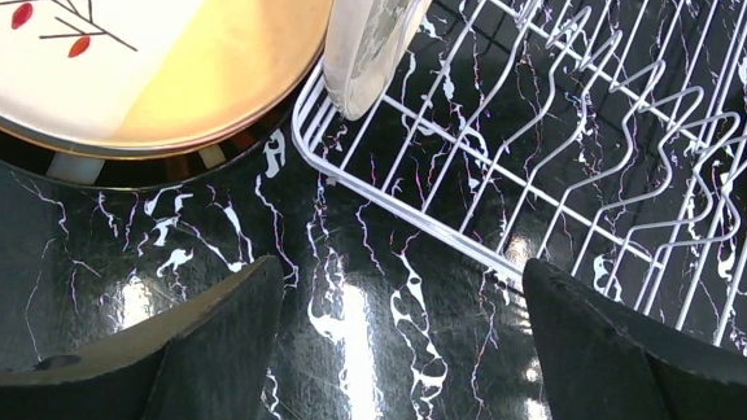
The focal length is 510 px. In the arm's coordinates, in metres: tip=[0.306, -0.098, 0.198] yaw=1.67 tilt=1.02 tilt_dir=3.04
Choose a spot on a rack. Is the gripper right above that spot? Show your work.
Rack: pixel (625, 25)
Where the gripper would land: (314, 267)
Offset right in the picture ≈ 0.252 m
Offset up in the picture ≈ 0.207 m
Picture right, in the arm's axes = (cos(yaw), sin(yaw)) = (cos(1.67), sin(1.67)) = (-0.099, 0.995)
Picture up, in the arm's axes = (-sin(yaw), cos(yaw)) = (-0.995, -0.099)
Move = offset right × picture right + offset up × picture up = 0.252 × (-0.099, 0.995) + 0.207 × (-0.995, -0.099) = (-0.231, 0.230) m
Target = tip + move = (0.306, -0.098) + (-0.231, 0.230) = (0.075, 0.132) m
Distance to move = √((-0.231)² + 0.230²) = 0.326 m
Lined up (within 0.02 m)? 0.326 ≥ 0.02, so no
